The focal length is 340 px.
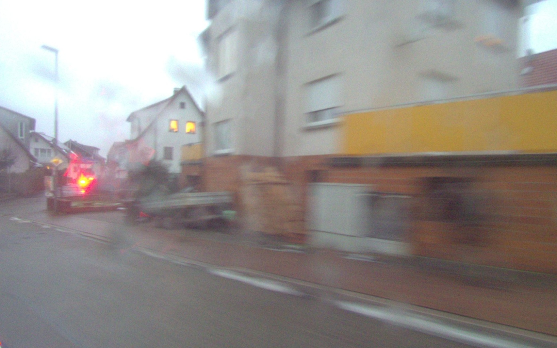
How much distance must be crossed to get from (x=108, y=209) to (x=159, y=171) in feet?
13.7

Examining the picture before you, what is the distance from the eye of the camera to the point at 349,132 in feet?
29.7

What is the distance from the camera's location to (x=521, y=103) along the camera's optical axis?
5416 mm

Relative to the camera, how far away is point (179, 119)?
95.1 ft

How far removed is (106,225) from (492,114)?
12282 millimetres

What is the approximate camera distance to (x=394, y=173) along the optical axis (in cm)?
656

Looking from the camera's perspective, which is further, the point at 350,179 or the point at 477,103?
the point at 350,179

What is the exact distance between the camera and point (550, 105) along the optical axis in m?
5.17

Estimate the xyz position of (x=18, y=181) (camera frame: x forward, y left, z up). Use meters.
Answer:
(27.73, 21.59, -0.60)

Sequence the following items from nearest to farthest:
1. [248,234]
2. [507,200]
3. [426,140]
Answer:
1. [507,200]
2. [426,140]
3. [248,234]

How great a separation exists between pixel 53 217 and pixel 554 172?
18.3m

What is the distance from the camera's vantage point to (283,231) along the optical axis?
9619mm

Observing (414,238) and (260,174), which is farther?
(260,174)

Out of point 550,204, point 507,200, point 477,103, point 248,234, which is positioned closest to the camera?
point 507,200

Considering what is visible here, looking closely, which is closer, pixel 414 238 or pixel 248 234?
pixel 414 238

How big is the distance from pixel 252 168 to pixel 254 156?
41 centimetres

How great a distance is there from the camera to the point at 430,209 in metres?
6.34

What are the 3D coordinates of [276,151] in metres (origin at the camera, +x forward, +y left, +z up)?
(11.74, 0.07, 0.75)

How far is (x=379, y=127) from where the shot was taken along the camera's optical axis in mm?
7005

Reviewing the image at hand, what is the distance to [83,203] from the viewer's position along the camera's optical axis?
59.0ft

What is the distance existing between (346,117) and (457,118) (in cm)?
345

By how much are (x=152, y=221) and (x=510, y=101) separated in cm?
1037

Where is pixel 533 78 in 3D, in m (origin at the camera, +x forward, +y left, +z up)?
(5.26, -3.85, 1.40)
